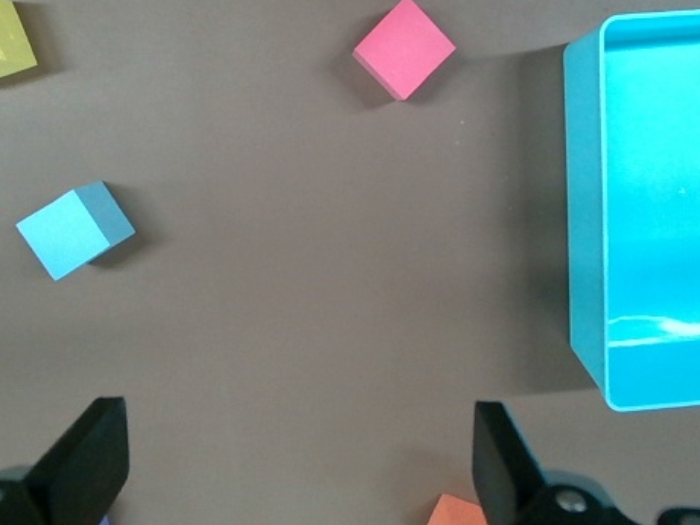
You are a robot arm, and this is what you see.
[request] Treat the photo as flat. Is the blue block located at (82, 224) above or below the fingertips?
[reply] above
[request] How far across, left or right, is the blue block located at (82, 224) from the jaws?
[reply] 20.5 centimeters left
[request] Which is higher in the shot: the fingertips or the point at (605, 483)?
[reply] the fingertips
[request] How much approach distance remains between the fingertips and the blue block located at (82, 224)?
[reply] 33.2 centimeters
